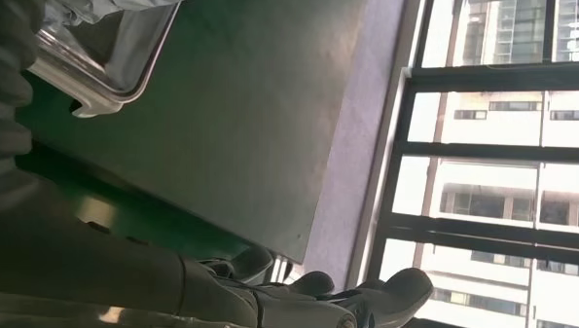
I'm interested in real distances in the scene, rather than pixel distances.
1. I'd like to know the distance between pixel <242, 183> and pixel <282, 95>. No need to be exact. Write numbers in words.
one hundred eleven millimetres
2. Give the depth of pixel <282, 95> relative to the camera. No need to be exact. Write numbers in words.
four hundred forty-nine millimetres
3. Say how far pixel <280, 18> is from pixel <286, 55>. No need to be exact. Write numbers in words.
thirty-eight millimetres
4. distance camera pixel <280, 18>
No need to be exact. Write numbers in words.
four hundred forty-five millimetres
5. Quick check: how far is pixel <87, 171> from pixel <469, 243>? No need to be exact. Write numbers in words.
one thousand four hundred millimetres
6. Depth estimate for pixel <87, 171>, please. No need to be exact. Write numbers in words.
two hundred eighty-two millimetres
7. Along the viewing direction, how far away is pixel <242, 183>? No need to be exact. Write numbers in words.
three hundred ninety-eight millimetres
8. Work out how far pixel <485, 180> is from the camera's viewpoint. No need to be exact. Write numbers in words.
one thousand four hundred eighty-six millimetres
